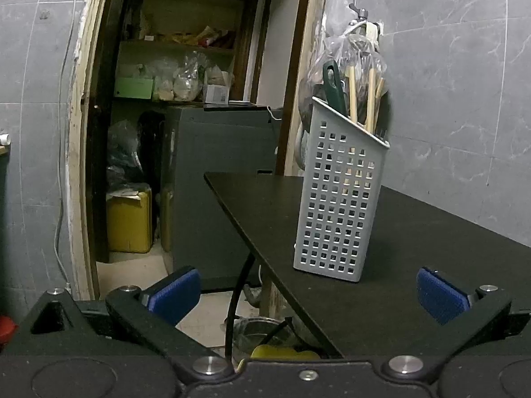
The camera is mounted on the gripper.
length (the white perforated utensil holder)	6.1 inches.
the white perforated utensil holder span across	2.8 inches.
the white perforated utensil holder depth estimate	12.1 inches.
